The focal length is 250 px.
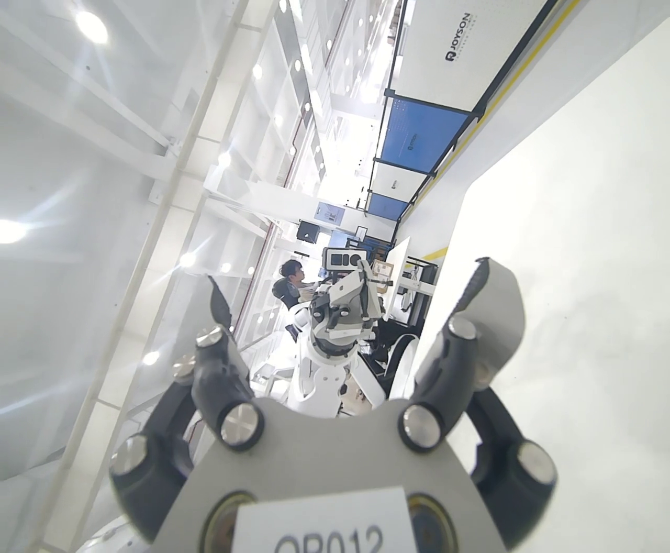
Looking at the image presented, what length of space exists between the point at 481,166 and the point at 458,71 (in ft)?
3.003

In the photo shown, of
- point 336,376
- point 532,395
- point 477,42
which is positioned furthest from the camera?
point 477,42

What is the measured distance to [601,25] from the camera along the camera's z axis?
1.174m

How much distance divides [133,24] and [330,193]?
162.00 inches

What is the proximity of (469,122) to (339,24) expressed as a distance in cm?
507.7

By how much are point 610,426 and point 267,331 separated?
6766 mm

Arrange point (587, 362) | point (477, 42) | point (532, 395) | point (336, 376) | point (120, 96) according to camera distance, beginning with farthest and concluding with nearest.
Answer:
point (120, 96)
point (477, 42)
point (336, 376)
point (532, 395)
point (587, 362)

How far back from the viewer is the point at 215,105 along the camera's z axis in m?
4.107

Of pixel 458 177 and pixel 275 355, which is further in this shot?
pixel 275 355

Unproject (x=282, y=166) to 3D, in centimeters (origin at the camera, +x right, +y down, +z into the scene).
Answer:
(-151.4, -262.2, 629.6)

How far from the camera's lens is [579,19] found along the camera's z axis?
135.1cm

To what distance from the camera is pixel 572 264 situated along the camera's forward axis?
25.3cm

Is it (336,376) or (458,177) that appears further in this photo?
(458,177)

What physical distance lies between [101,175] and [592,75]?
465.2 centimetres

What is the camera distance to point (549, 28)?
5.364 feet

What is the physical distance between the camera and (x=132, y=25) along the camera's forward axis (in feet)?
9.400

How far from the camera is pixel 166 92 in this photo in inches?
137.61

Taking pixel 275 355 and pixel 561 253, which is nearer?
pixel 561 253

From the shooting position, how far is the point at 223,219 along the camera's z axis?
4856 millimetres

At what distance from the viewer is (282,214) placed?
5.160 meters

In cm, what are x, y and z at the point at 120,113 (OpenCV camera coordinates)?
(-281.5, -193.0, 297.3)

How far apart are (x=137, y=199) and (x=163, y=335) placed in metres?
2.297

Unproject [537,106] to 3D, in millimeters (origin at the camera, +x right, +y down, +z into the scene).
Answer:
(1297, -1030, 1550)
